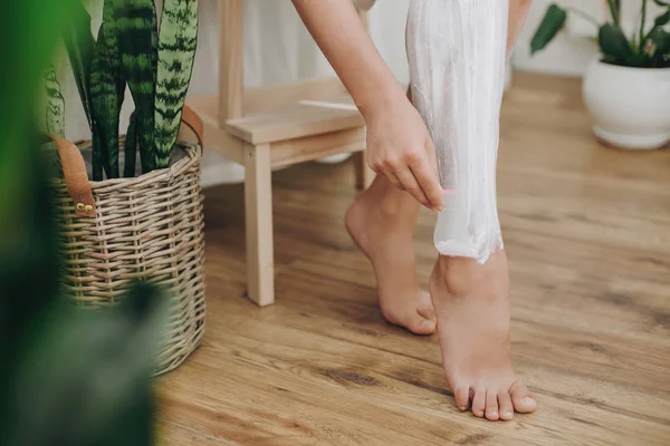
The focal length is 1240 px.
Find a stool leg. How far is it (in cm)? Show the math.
Pixel: (259, 224)
Endpoints: (257, 146), (261, 306)
Span in pixels = sqrt((261 - 257)^2 + (306 - 146)^2) = 160 px
True span: about 21.1 cm
Depth = focal length * true span / span in pixels = 1240 * 21.1 / 160 = 163.5 cm
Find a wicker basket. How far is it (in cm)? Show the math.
Pixel: (139, 239)
Endpoints: (65, 141), (190, 352)
Span in pixels = sqrt((190 - 65)^2 + (352 - 141)^2) = 245 px
True span: about 27.7 cm
Depth = focal length * true span / span in pixels = 1240 * 27.7 / 245 = 140.2 cm
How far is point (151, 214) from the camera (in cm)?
139.9
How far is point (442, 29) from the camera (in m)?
1.37
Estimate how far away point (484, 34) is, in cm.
136.2
